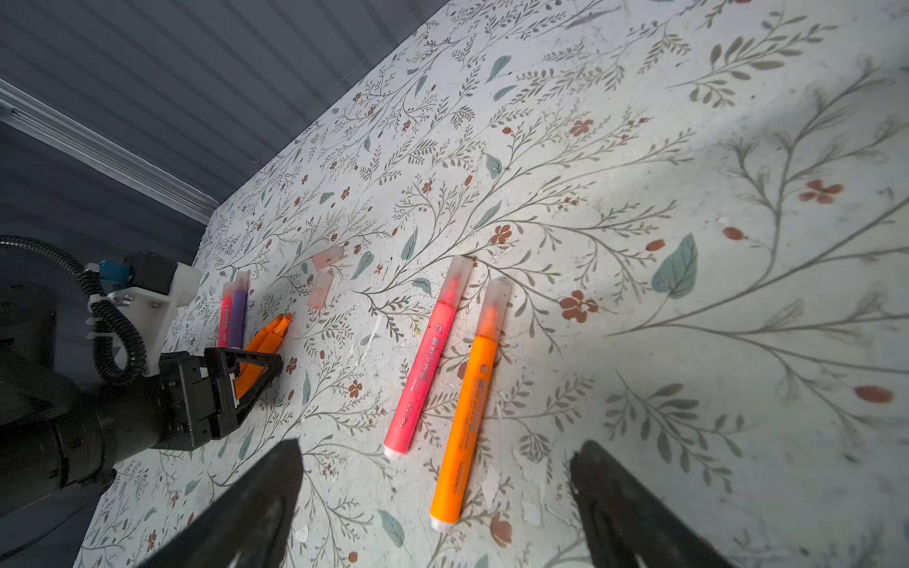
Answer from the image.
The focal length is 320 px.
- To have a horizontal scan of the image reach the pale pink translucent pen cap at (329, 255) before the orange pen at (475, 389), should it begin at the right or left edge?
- left
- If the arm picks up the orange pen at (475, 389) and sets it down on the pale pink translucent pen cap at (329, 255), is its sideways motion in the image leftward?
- yes
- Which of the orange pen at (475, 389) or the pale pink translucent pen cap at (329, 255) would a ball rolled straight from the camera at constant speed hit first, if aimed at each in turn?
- the orange pen
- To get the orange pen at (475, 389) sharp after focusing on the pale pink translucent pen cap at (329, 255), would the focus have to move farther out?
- no
